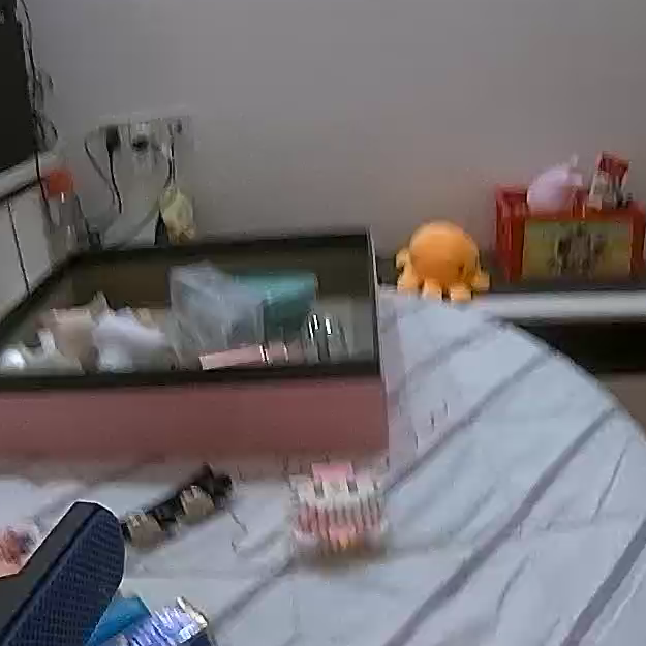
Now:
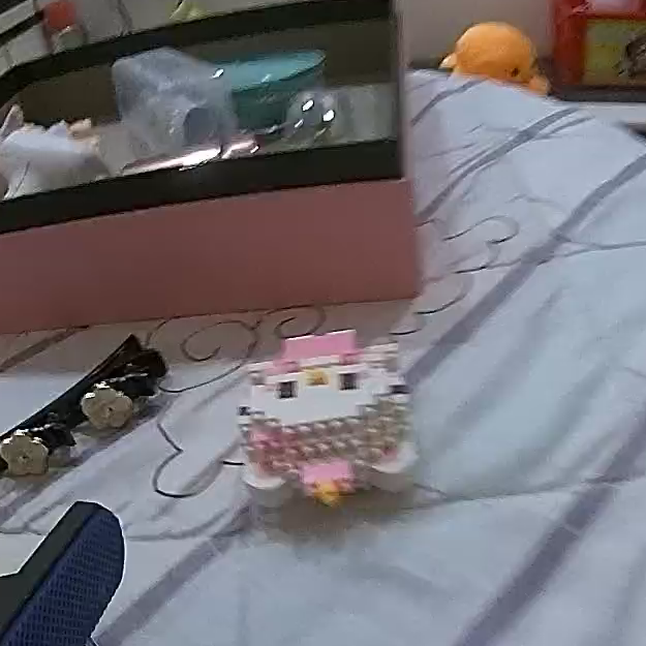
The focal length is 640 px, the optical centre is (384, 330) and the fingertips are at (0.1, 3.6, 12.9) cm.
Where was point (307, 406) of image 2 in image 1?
[331, 498]
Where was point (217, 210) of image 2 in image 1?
[254, 388]
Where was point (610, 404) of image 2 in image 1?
[499, 504]
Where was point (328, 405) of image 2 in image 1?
[342, 498]
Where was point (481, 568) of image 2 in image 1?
[426, 581]
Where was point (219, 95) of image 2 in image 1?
[253, 309]
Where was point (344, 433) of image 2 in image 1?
[351, 513]
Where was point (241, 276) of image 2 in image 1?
[270, 430]
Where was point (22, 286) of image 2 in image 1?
[111, 426]
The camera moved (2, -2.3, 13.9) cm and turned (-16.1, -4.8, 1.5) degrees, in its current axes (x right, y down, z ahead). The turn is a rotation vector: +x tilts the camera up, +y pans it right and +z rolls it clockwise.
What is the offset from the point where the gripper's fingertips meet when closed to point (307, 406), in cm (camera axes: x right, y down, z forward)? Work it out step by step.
Same point in image 1: (331, 498)
Lens distortion: too large to triangulate
Depth by eye ≈ 15.4 cm
Right of the camera = (x - centre x) × depth / focal length = (307 - 384) × 15.4 / 640 = -1.9 cm
Down from the camera = (y - centre y) × depth / focal length = (406 - 330) × 15.4 / 640 = 1.8 cm
From the fingertips = (right, down, depth) - fingertips = (-1.9, 1.8, 15.4) - (0.1, 3.6, 12.9) = (-2.0, -1.8, 2.5) cm
Between the fingers? no
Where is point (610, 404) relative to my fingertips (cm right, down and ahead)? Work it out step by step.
Same point in image 1: (499, 504)
Lens distortion: too large to triangulate
Depth by eye ≈ 17.0 cm
Right of the camera ≈ 6.3 cm
Down from the camera ≈ 2.1 cm
From the fingertips = (right, down, depth) - fingertips = (6.3, 2.1, 17.0) - (0.1, 3.6, 12.9) = (6.2, -1.5, 4.1) cm
Between the fingers? no
